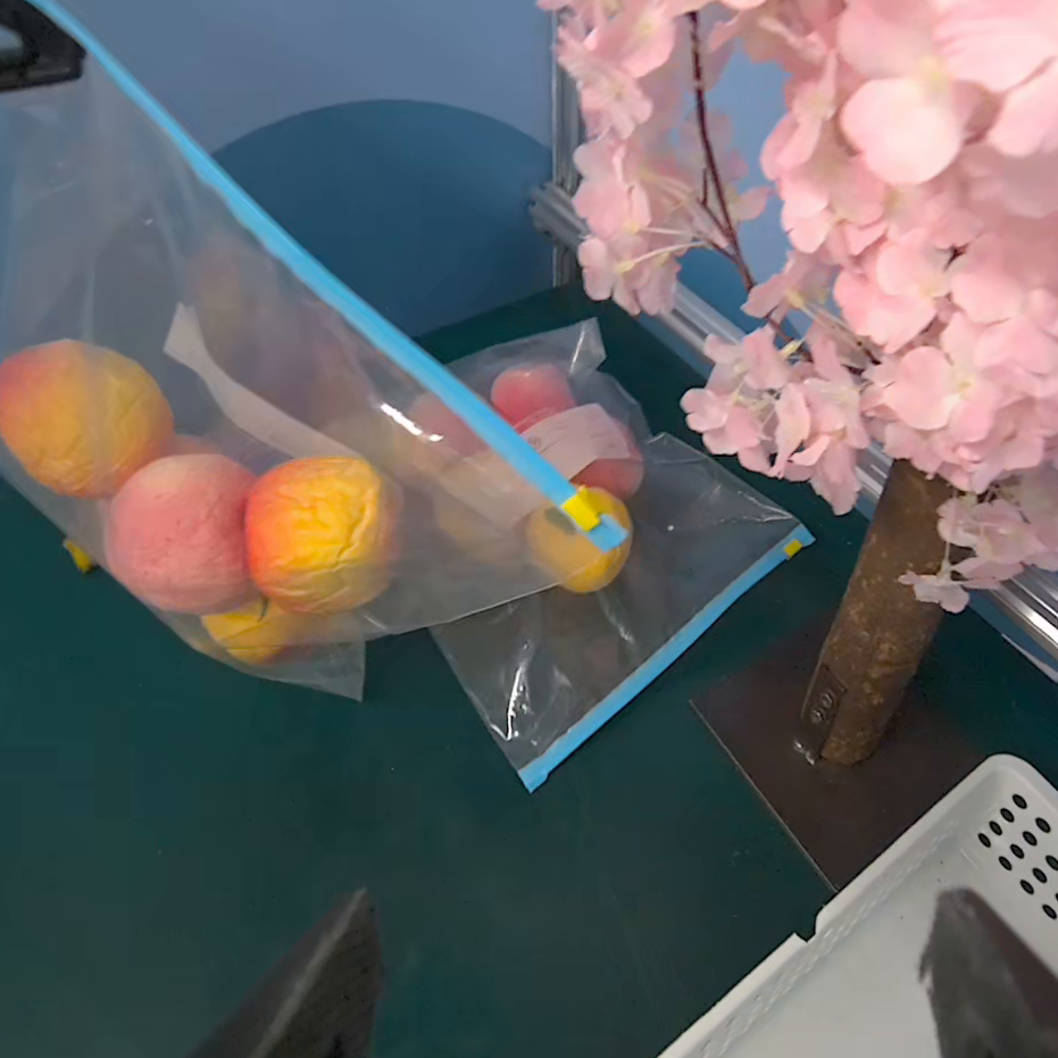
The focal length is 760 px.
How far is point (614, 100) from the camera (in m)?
0.285
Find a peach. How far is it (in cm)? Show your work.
Location: (317, 505)
Edges: (322, 457), (322, 613)
Span in pixels = 613 - 457 = 156 px
Real span ≈ 7.9 cm
Distance from the camera = focal length × real span / span in pixels = 760 × 7.9 / 156 = 38.5 cm
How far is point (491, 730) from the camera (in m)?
0.501
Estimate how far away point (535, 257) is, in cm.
86.2
